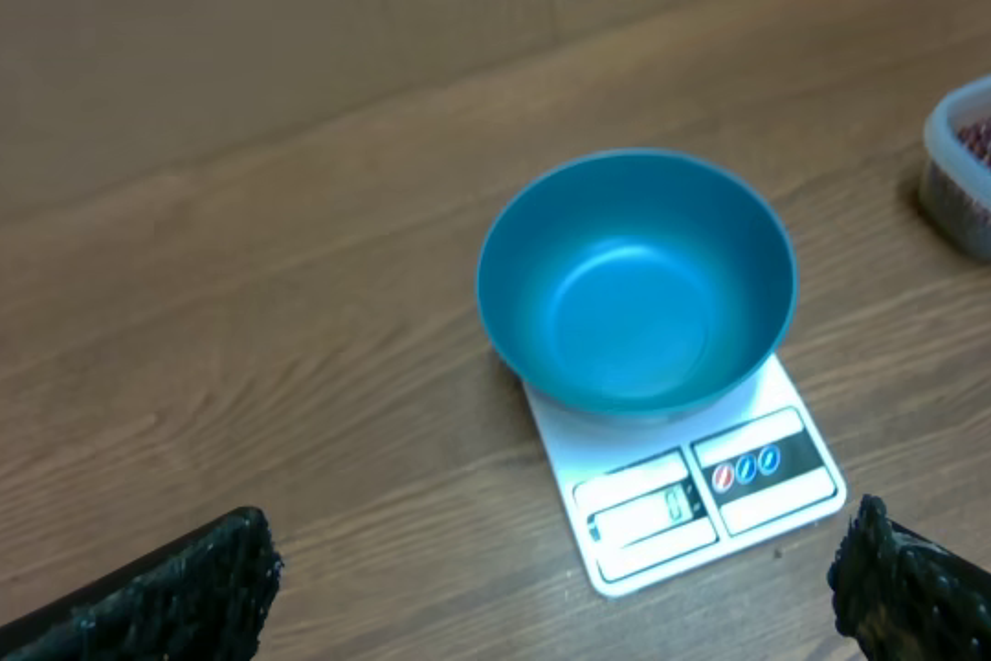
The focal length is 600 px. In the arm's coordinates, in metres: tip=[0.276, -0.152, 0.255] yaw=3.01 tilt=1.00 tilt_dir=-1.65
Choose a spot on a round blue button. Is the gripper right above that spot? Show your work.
Round blue button: pixel (771, 456)
Spot straight below the gripper: (598, 647)
Offset right in the image ≈ 0.103 m
Offset up in the image ≈ 0.098 m
Image right, in the arm's axes = (cos(yaw), sin(yaw)) = (cos(3.01), sin(3.01)) = (-0.991, 0.131)
Image up, in the arm's axes = (-sin(yaw), cos(yaw)) = (-0.131, -0.991)
Move = offset right × image right + offset up × image up = 0.103 × (-0.991, 0.131) + 0.098 × (-0.131, -0.991) = (-0.115, -0.084) m
Target = tip + move = (0.276, -0.152) + (-0.115, -0.084) = (0.161, -0.236) m
Distance to move = √((-0.115)² + (-0.084)²) = 0.142 m
Lined up (within 0.02 m)? 0.142 ≥ 0.02, so no
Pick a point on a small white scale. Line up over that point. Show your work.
Small white scale: pixel (689, 485)
Spot straight below the gripper: (598, 647)
Offset right in the image ≈ 0.054 m
Offset up in the image ≈ 0.082 m
Image right, in the arm's axes = (cos(yaw), sin(yaw)) = (cos(3.01), sin(3.01)) = (-0.991, 0.131)
Image up, in the arm's axes = (-sin(yaw), cos(yaw)) = (-0.131, -0.991)
Move = offset right × image right + offset up × image up = 0.054 × (-0.991, 0.131) + 0.082 × (-0.131, -0.991) = (-0.064, -0.074) m
Target = tip + move = (0.276, -0.152) + (-0.064, -0.074) = (0.212, -0.226) m
Distance to move = √((-0.064)² + (-0.074)²) = 0.098 m
Lined up before moving (within 0.02 m)? 0.098 ≥ 0.02, so no
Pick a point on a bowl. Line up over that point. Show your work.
Bowl: pixel (635, 276)
Spot straight below the gripper: (598, 647)
Offset right in the image ≈ 0.029 m
Offset up in the image ≈ 0.213 m
Image right, in the arm's axes = (cos(yaw), sin(yaw)) = (cos(3.01), sin(3.01)) = (-0.991, 0.131)
Image up, in the arm's axes = (-sin(yaw), cos(yaw)) = (-0.131, -0.991)
Move = offset right × image right + offset up × image up = 0.029 × (-0.991, 0.131) + 0.213 × (-0.131, -0.991) = (-0.057, -0.207) m
Target = tip + move = (0.276, -0.152) + (-0.057, -0.207) = (0.219, -0.359) m
Distance to move = √((-0.057)² + (-0.207)²) = 0.215 m
Lined up before moving (within 0.02 m)? 0.215 ≥ 0.02, so no
